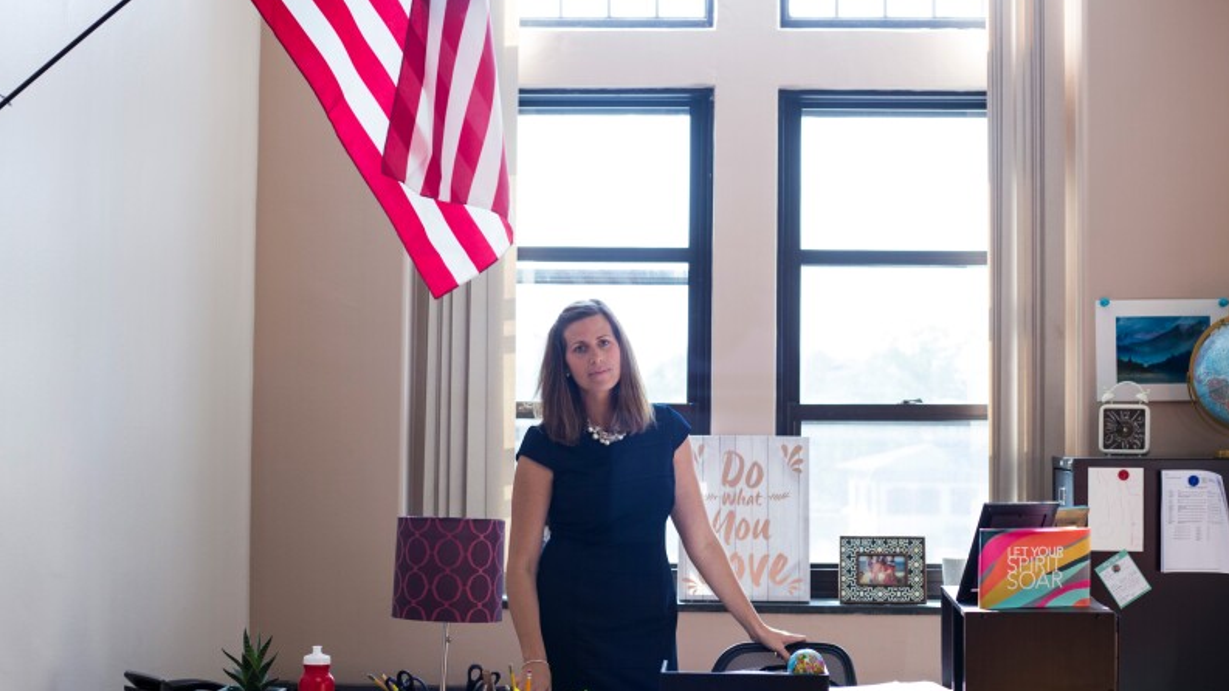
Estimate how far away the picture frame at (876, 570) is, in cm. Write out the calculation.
Edges: (838, 570), (926, 570)
Physical size ≈ 30.6 cm
Apparent size = 926 - 838 = 88 px
Focal length ≈ 1380 px
Depth = focal length · physical size / apparent size = 1380 · 30.6 / 88 = 479.9 cm
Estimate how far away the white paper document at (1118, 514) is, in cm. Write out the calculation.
Edges: (1114, 467), (1114, 552)
Physical size ≈ 25.4 cm
Apparent size = 552 - 467 = 85 px
Depth = focal length · physical size / apparent size = 1380 · 25.4 / 85 = 412.4 cm
